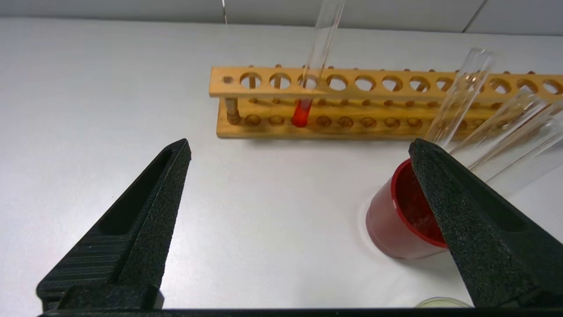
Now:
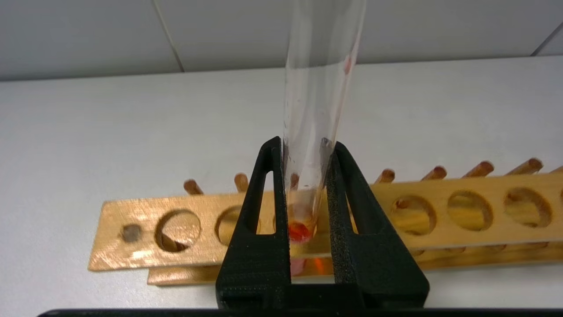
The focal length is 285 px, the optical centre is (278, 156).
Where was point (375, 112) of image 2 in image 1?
[356, 58]
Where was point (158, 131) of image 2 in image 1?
[213, 58]
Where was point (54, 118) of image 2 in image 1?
[140, 45]
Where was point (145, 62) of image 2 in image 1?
[202, 14]
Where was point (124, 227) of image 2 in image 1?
[223, 77]
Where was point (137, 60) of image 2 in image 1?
[197, 12]
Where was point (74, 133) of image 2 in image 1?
[155, 55]
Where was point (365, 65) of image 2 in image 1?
[352, 29]
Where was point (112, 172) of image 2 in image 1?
[184, 79]
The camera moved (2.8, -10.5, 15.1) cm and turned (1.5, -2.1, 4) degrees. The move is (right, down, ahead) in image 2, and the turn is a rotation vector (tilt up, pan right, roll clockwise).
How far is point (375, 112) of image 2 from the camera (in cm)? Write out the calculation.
Match in image 1: (356, 58)
Lens distortion: small
Without the rotation = (356, 58) rotated by (-1.5, 2.1, -4) degrees = (360, 60)
Disparity in y = 60 - 112 = -52 px
Pixels from centre = 60 - 156 = -96 px
Depth = (focal length × move down - pixels from centre × move ahead) / disparity = (285 × (-10.5) - (-96) × 15.1) / (-52) = (-2992.5 - (-1449.6)) / (-52) = -1542.9 / (-52) = 29.7 cm
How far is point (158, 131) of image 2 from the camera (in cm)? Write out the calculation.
Match in image 1: (213, 58)
Lens distortion: small
Without the rotation = (213, 58) rotated by (-1.5, 2.1, -4) degrees = (218, 71)
Disparity in x = 218 - 158 = 60 px
Pixels from centre = 218 - 278 = -60 px
Depth = (focal length × move right - pixels from centre × move ahead) / disparity = (285 × 2.8 - (-60) × 15.1) / 60 = (798 - (-906)) / 60 = 1704 / 60 = 28.4 cm
